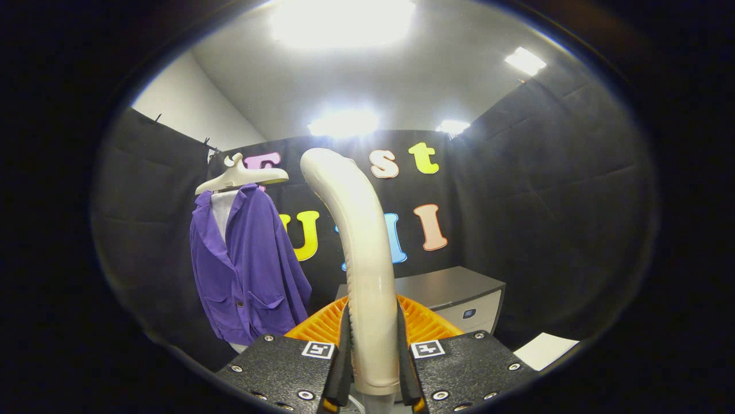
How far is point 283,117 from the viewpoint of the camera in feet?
8.40

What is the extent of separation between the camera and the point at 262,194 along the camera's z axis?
472 millimetres

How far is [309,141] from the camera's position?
1120mm

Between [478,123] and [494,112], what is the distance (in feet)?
0.56

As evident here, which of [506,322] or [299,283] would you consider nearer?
[299,283]

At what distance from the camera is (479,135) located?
3.154ft

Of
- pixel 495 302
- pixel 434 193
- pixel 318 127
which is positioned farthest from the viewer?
pixel 318 127

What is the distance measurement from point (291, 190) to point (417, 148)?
2.938 feet

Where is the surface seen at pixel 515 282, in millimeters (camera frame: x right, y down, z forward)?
(735, 404, 707)

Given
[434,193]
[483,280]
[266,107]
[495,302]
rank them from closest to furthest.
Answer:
[495,302]
[483,280]
[434,193]
[266,107]

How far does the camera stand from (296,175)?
104.7 centimetres

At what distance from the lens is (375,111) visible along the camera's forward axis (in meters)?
2.79

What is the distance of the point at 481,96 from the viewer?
2169mm

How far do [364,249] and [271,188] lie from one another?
42.78 inches

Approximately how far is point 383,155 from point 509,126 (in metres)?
0.82

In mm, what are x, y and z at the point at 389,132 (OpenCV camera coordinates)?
(118, -683, 1250)

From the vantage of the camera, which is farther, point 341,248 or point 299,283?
point 341,248

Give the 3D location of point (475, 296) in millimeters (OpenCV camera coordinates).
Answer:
(268, 246, 397)

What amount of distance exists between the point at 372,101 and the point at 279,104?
1497mm

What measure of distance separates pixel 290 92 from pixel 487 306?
3224mm

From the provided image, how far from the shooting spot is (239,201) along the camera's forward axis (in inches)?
16.88

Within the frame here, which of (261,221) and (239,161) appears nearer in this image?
(261,221)

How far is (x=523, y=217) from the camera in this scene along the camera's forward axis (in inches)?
27.99
